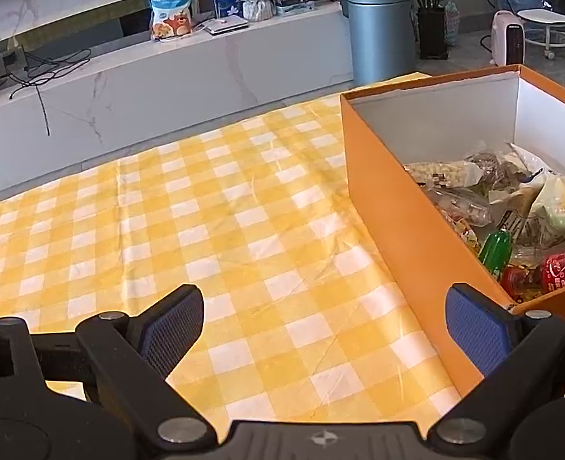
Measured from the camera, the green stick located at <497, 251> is 30.9 centimeters away.
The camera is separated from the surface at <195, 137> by 65.7 centimeters.
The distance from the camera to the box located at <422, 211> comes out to 28.5 centimeters.
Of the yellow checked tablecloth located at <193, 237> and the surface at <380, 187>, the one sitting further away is the yellow checked tablecloth located at <193, 237>.
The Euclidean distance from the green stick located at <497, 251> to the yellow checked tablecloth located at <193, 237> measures 29.2 centimeters.
